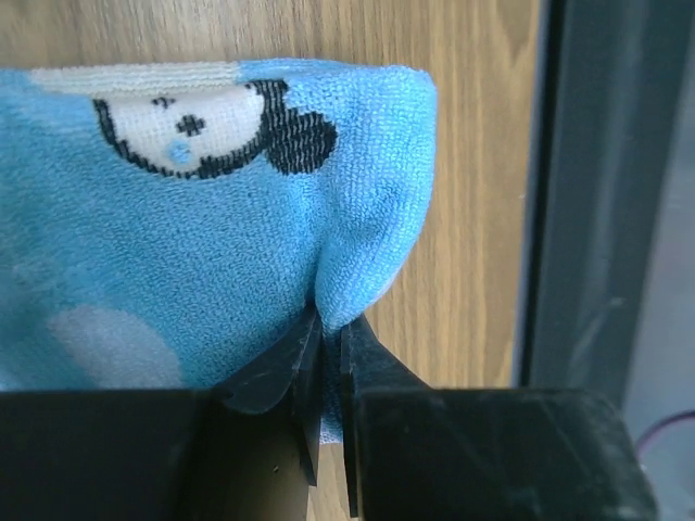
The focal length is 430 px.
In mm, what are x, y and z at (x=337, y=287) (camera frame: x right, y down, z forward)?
(-4, 6, 123)

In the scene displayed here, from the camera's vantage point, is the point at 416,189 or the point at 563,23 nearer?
the point at 416,189

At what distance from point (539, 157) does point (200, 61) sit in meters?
0.16

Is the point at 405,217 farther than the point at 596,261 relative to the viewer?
No

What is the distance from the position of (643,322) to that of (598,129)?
176 mm

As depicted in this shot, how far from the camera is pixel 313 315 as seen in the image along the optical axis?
0.421ft

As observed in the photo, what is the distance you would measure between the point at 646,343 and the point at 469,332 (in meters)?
0.22

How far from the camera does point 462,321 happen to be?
0.20 meters

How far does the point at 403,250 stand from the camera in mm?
126

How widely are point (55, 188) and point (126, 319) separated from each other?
38 millimetres

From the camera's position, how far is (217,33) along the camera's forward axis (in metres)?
0.12

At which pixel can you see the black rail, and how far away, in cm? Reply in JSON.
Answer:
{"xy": [585, 195], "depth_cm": 23.4}

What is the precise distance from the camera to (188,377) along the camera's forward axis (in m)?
0.13

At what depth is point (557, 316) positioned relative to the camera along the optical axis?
0.25 metres

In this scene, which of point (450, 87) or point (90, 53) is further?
point (450, 87)

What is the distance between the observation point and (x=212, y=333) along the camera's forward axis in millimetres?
126

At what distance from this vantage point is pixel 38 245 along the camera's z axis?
0.328ft

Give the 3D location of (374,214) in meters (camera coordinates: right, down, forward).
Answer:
(0.007, -0.015, 0.121)
